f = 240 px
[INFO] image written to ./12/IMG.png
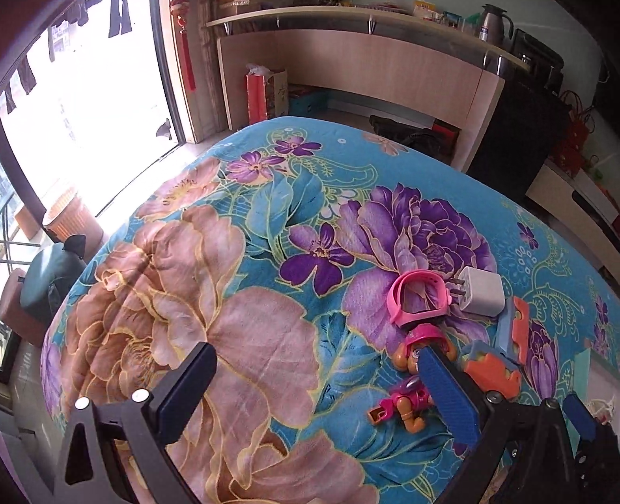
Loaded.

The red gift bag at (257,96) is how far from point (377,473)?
Somewhere around 140.5 centimetres.

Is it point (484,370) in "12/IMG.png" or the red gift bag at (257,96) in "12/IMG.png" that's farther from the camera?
The farther one is the red gift bag at (257,96) in "12/IMG.png".

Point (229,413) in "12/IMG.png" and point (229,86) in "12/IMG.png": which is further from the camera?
I'd go with point (229,86) in "12/IMG.png".

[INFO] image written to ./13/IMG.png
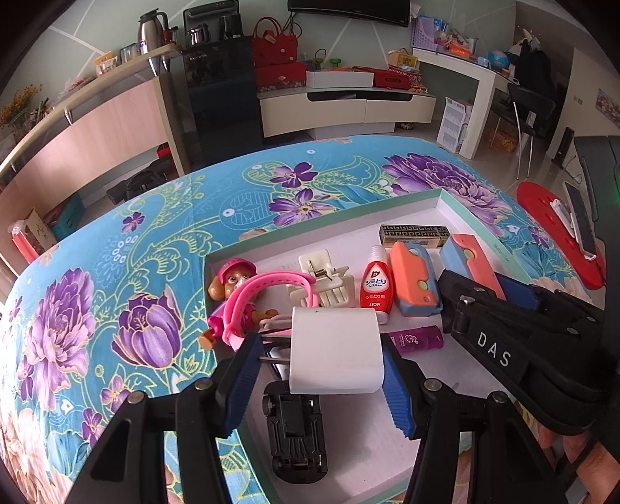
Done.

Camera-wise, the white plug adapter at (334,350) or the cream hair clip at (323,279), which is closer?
Pretty sure it's the white plug adapter.

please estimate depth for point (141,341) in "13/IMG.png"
Close to 18.1 centimetres.

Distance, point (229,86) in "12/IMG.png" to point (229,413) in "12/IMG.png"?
Looks like 140.2 centimetres.

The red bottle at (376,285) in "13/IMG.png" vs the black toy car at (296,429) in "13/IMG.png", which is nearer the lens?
That would be the black toy car.

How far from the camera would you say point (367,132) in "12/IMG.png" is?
Maybe 37.7 centimetres.

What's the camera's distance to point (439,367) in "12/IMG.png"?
That's 8.3 centimetres.

